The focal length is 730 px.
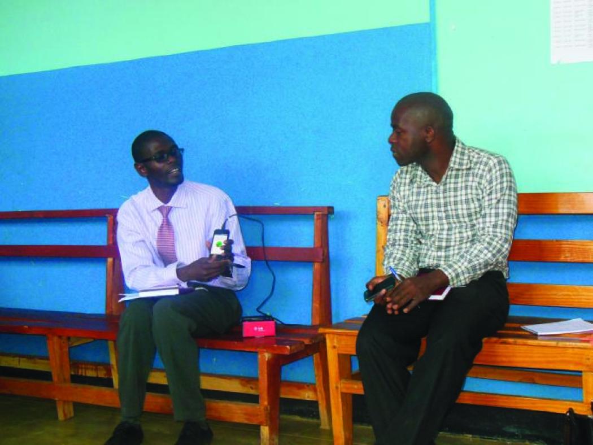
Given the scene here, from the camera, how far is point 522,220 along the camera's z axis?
9.39 feet

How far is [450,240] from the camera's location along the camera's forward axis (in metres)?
2.64

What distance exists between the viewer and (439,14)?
9.64ft

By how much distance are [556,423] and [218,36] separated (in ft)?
7.39

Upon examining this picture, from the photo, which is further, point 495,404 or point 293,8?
point 293,8

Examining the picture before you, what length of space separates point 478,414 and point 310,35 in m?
1.76

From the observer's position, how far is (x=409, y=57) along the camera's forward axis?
301cm

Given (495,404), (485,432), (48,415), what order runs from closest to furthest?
1. (495,404)
2. (485,432)
3. (48,415)

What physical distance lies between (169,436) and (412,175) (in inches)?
57.8

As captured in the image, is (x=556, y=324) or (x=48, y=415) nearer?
(x=556, y=324)

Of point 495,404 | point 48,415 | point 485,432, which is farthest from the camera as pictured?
point 48,415

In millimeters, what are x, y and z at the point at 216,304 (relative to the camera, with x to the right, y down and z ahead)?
(-326, 333, 2973)

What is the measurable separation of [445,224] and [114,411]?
6.18ft

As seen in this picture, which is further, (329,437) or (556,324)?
(329,437)

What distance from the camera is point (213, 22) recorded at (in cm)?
348

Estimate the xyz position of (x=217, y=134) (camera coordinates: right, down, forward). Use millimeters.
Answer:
(-381, -422, 3498)

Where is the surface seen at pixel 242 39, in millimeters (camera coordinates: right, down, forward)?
(-253, -857, 3418)

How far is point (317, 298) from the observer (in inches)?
123

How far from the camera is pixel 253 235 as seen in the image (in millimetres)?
3434

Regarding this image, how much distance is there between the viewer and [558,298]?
270cm

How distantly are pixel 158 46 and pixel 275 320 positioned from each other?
1556 mm

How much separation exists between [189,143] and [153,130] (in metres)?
0.36

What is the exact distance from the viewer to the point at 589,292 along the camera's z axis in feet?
8.66
